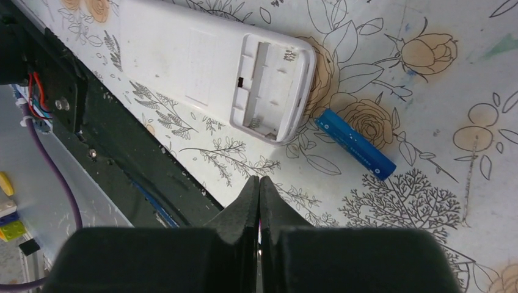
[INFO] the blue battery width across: 1.0cm
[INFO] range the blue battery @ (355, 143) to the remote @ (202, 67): 9.0cm
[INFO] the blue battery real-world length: 4.2cm
